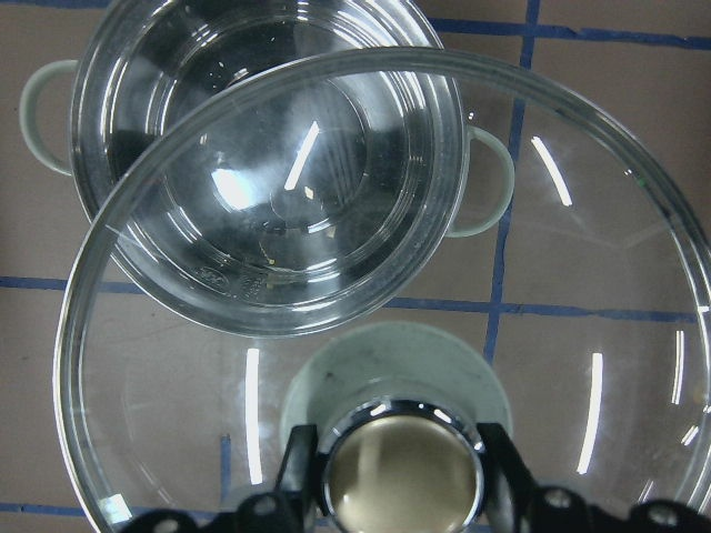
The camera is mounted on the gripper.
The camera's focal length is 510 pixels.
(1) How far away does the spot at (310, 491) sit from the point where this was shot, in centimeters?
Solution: 13.2
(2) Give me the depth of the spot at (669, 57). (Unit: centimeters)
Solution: 43.0
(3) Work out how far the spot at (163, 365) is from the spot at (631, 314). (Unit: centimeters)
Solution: 44.2
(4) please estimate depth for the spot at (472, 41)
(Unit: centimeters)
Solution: 42.5
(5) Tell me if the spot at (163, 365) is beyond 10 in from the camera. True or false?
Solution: true
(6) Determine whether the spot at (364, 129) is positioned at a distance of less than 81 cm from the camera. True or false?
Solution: true
